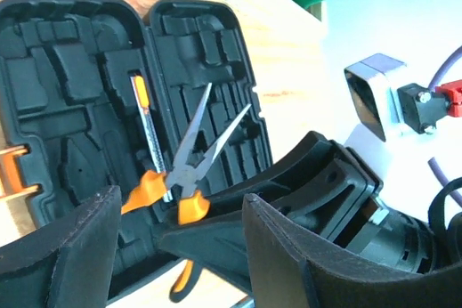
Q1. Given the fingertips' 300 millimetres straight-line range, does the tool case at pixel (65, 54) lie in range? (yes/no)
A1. yes

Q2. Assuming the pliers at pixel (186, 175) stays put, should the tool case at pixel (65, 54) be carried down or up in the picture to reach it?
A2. down

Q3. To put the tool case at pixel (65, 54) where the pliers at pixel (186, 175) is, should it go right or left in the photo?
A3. right

